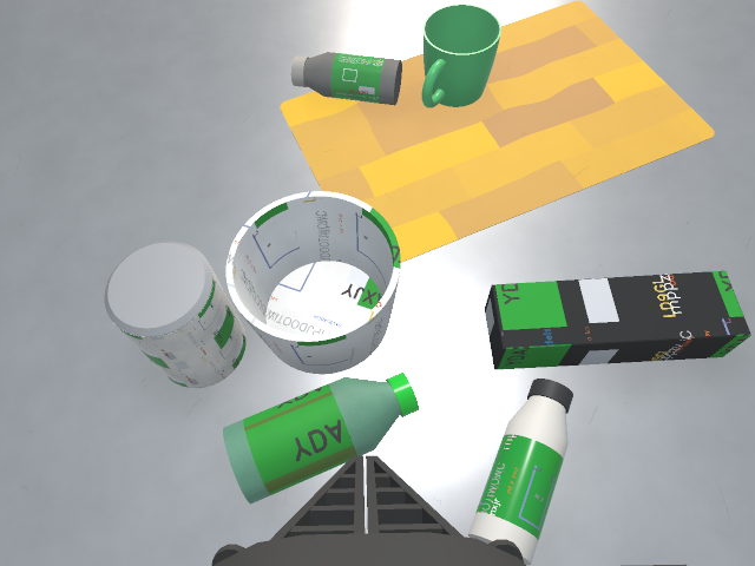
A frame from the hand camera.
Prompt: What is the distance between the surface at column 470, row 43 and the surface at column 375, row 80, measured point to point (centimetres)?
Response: 11.4

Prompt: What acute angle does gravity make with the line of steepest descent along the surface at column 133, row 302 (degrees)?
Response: 90

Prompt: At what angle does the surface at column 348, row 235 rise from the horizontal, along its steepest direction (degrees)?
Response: 84

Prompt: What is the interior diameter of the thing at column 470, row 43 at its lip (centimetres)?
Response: 7.1

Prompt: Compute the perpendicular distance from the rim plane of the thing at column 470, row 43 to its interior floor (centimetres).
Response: 6.7

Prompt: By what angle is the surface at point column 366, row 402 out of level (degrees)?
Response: 30

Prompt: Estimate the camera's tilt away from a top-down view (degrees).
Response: 29

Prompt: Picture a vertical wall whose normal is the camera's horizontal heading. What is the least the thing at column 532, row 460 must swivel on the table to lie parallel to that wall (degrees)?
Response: 65

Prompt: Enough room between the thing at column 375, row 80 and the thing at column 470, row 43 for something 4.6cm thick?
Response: No.

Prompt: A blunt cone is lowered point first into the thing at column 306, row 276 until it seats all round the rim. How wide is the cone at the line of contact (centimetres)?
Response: 11.7

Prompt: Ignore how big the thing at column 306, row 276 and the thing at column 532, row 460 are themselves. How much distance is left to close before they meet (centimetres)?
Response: 11.4

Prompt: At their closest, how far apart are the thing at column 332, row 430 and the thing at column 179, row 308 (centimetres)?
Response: 4.7

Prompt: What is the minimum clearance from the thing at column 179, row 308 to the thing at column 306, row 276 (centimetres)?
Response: 0.5

